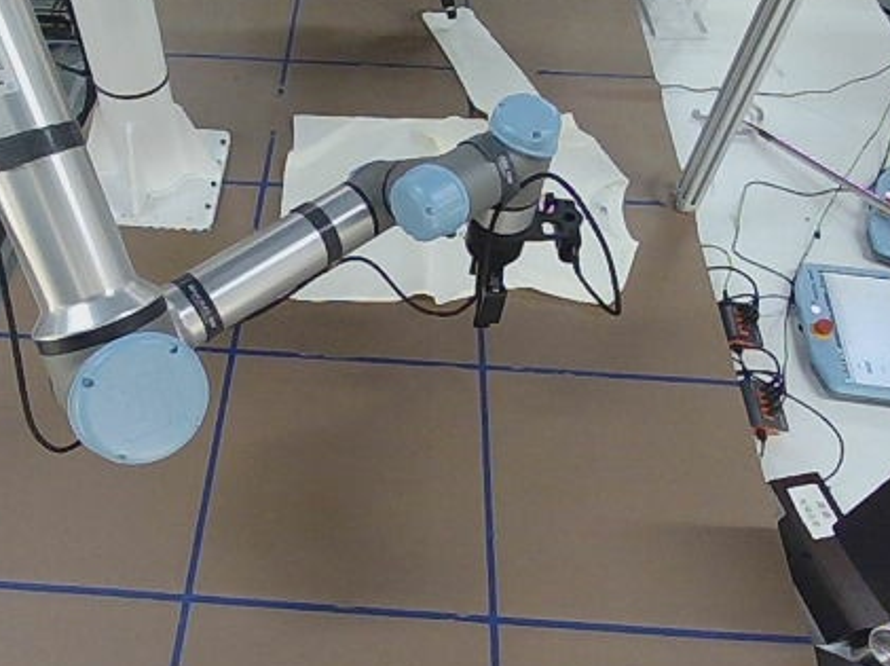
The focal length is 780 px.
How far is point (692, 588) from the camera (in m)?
1.029
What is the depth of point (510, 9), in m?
1.847
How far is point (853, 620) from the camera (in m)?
1.050
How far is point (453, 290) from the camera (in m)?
1.321
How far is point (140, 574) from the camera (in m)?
1.039
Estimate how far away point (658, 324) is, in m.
1.284
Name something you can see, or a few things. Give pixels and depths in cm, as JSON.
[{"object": "white long-sleeve printed shirt", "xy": [322, 157], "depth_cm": 151.2}, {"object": "black power adapter box", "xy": [833, 580], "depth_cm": 107.6}, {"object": "silver reacher grabber tool", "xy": [874, 197], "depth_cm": 158.1}, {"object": "small relay circuit board", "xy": [740, 320], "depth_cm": 137.3}]
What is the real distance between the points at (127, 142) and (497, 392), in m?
0.758
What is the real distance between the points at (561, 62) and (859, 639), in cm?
125.8
